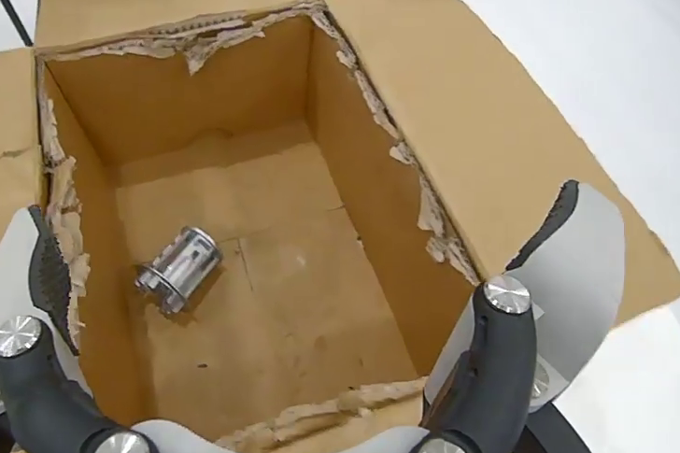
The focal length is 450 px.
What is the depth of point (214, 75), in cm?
39.7
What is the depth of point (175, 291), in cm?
36.4
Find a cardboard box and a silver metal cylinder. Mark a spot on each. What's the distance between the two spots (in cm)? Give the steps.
Cardboard box: at (364, 151), depth ≈ 35.9 cm
Silver metal cylinder: at (190, 258), depth ≈ 37.7 cm
Difference in the image plane ≈ 16.6 cm
Depth difference = 37.7 - 35.9 = 1.8 cm
Total distance = sqrt(difference in the image plane^2 + depth difference^2) = sqrt(16.6^2 + 1.8^2) = 16.7 cm
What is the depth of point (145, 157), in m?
0.464
